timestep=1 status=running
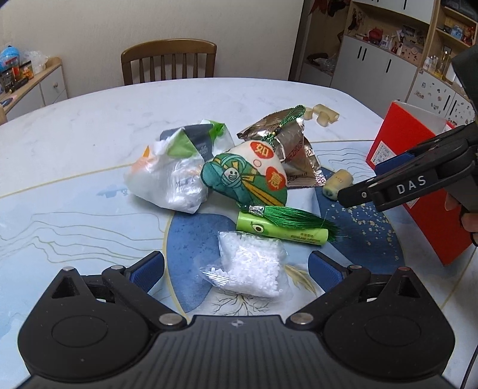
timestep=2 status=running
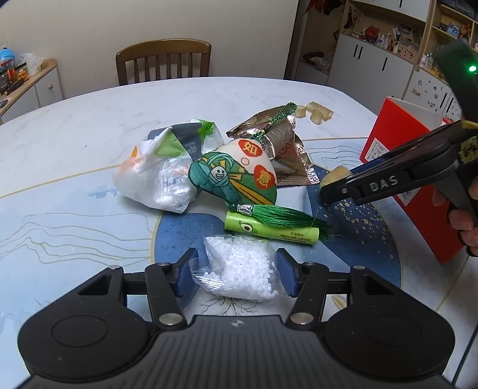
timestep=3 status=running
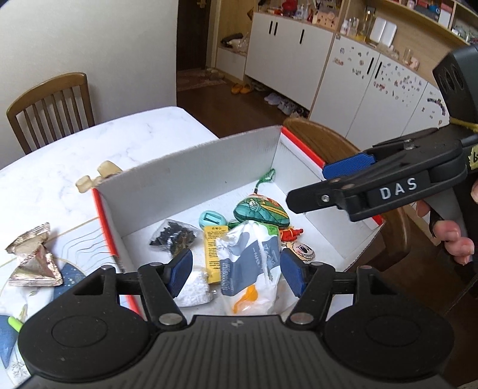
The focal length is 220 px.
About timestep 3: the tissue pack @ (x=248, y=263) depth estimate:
224 millimetres
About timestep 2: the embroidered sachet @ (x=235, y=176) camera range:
177 millimetres
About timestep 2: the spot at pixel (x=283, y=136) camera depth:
224 millimetres
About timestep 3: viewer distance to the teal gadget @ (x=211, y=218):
313 millimetres
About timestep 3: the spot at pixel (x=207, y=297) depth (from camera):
240 millimetres
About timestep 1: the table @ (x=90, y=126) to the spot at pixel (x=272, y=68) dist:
1176 millimetres
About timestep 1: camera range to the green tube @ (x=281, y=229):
183 millimetres
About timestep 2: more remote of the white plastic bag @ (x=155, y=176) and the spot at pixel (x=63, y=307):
the white plastic bag @ (x=155, y=176)
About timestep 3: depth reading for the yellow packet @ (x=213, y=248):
267 millimetres
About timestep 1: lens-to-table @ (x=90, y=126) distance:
295 millimetres
